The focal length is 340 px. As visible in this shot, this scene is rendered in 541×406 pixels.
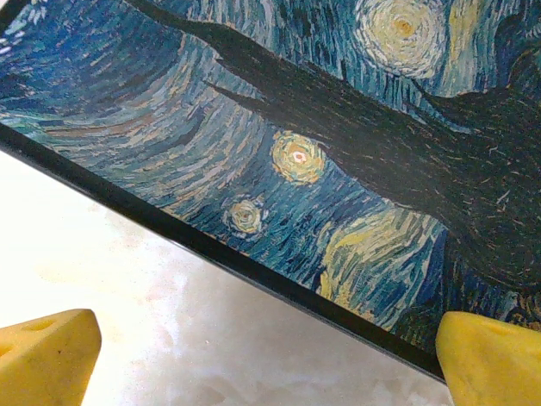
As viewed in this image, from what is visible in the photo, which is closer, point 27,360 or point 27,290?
point 27,360

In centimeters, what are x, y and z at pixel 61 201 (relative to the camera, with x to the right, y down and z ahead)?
(-9.5, -0.1, 15.1)

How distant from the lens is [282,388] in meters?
0.166

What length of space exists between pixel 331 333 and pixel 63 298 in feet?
0.422

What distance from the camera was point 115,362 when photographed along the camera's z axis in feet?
0.490

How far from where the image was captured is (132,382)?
150mm

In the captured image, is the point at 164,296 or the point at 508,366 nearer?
the point at 508,366

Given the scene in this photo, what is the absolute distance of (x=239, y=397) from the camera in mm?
160

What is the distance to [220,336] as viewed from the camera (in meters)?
0.161

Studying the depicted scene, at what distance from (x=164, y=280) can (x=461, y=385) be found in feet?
0.403

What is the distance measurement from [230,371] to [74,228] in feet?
0.323

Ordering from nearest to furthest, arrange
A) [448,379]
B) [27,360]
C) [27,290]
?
[27,360]
[448,379]
[27,290]

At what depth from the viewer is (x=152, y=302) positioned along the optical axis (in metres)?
0.156

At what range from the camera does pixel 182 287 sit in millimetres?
160

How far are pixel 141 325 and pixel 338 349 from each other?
0.323ft

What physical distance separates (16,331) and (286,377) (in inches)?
4.97

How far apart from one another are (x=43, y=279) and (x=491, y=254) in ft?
0.584

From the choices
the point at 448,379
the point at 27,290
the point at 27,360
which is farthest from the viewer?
the point at 27,290

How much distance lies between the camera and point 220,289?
0.538 feet

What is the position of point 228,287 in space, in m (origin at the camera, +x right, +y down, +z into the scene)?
(-0.020, 0.041, 0.165)

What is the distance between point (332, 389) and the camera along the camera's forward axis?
0.171 meters

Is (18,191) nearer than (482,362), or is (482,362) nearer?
(482,362)

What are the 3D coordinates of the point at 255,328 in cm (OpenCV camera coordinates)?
(-0.7, 6.2, 16.6)
